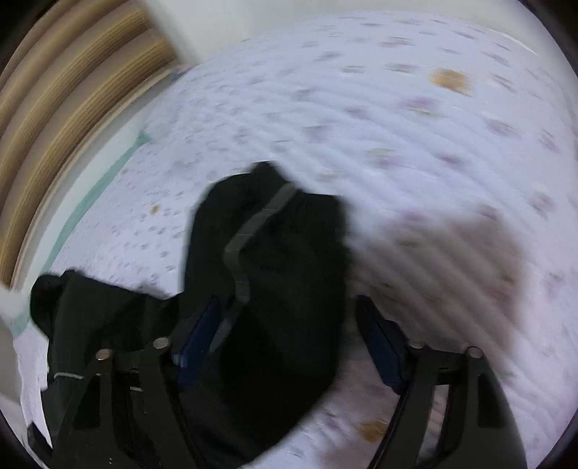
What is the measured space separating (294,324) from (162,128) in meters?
0.645

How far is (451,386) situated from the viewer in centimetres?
6.0

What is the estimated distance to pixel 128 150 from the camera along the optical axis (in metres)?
0.699

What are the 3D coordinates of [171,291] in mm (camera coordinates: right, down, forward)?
(-143, 49, 251)

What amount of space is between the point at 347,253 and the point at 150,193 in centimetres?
46.6

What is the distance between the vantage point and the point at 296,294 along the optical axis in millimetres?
117

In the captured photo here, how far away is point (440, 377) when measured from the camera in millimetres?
61

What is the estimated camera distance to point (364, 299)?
0.332 feet

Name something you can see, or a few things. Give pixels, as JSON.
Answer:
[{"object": "patterned bed sheet", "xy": [415, 119]}]

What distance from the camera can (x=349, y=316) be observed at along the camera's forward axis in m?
0.121

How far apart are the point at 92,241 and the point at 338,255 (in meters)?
0.734

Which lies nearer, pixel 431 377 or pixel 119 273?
pixel 431 377

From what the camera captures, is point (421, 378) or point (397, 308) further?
point (397, 308)

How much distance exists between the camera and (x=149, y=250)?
12.44 inches

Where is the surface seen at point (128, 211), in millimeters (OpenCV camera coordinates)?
(-396, -100, 458)

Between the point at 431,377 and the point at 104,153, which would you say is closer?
the point at 431,377

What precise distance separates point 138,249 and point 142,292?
0.098 metres

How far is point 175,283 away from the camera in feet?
0.829
